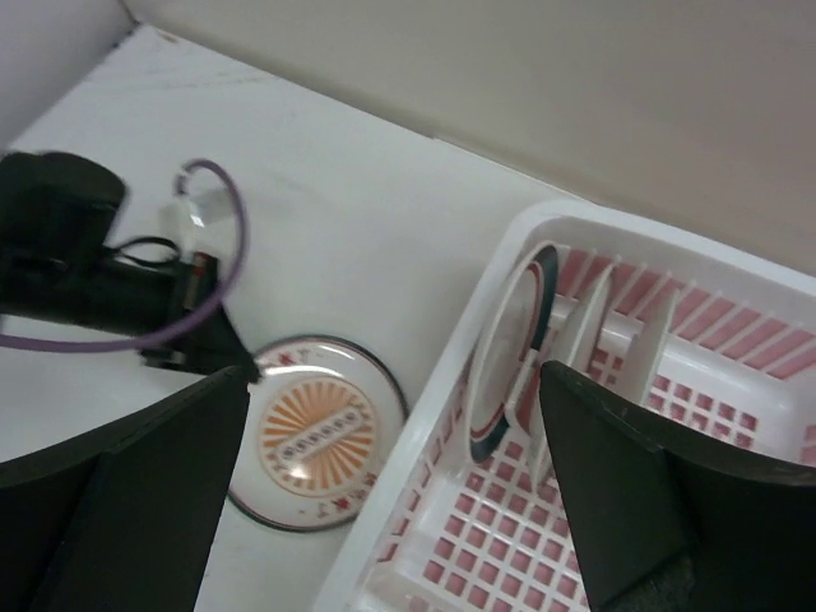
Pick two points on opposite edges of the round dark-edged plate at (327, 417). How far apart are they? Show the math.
Actual size ≈ 17.8 cm
Opposite edges: (302, 531), (340, 339)
Size in pixels = √((340 - 302)² + (531 - 339)²) = 196 px
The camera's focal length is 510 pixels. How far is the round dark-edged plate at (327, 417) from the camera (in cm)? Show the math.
Distance from the camera = focal length × actual size / size in pixels = 510 × 17.8 / 196 = 46.3 cm
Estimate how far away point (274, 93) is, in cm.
65.1
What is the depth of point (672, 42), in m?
0.388
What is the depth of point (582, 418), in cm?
11.1
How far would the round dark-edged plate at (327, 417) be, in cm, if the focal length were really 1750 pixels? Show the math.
Distance from the camera = focal length × actual size / size in pixels = 1750 × 17.8 / 196 = 158.9 cm
